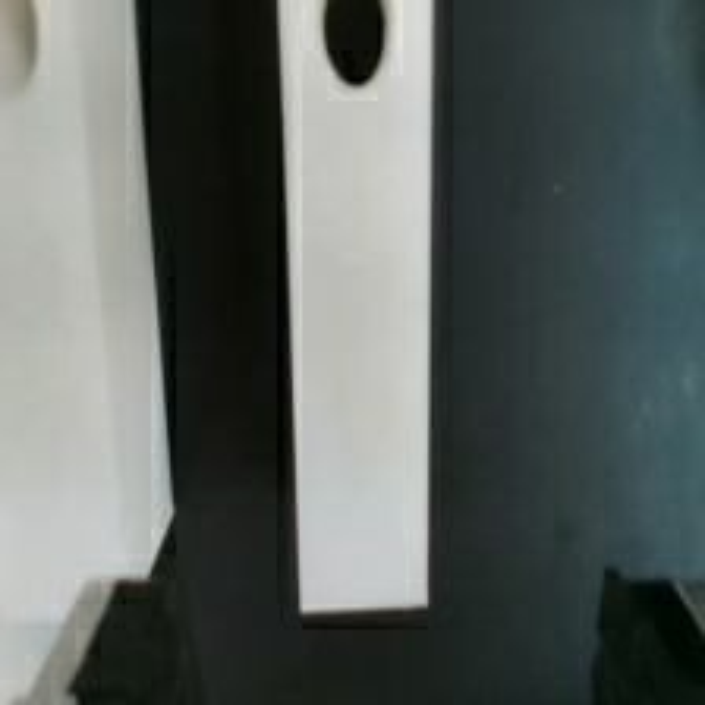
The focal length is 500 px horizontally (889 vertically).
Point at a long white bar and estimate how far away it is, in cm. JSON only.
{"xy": [354, 316], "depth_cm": 10.9}
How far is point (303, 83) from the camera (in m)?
0.103
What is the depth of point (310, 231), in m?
0.106
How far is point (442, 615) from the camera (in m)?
0.154
